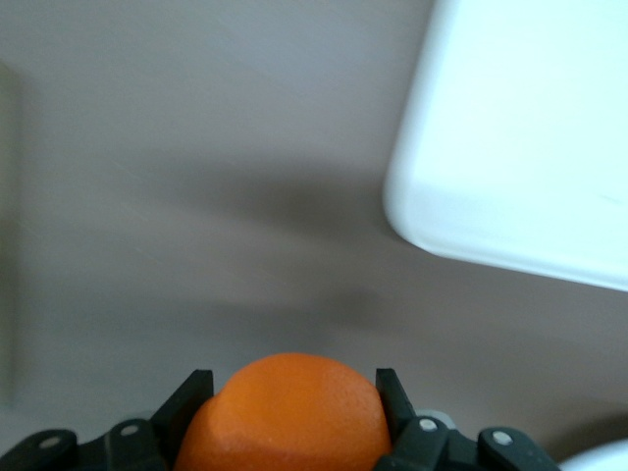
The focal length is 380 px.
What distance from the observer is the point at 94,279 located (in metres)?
0.252

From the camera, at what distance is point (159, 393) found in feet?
0.927

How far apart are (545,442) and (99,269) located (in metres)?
0.368

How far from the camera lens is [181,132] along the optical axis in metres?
0.224

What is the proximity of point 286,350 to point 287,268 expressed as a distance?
64mm

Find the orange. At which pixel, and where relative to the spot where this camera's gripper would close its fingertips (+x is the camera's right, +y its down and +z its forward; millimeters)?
[286,412], offset (1, -12, -54)

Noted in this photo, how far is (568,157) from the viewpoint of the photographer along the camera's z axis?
0.773ft

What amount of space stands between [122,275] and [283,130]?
143 mm

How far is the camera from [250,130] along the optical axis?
225 mm

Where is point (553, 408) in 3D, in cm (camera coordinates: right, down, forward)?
(18.8, 13.4, 29.9)

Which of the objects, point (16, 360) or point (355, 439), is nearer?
point (355, 439)

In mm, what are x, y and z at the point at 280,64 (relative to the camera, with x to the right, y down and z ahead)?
(-21, -99, 215)

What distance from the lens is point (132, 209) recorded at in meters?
0.238

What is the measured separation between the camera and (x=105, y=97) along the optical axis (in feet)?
0.711

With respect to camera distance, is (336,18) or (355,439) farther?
(336,18)

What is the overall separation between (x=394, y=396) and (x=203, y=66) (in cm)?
19.6

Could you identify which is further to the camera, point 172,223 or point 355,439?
point 172,223

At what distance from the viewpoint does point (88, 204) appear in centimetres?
23.6
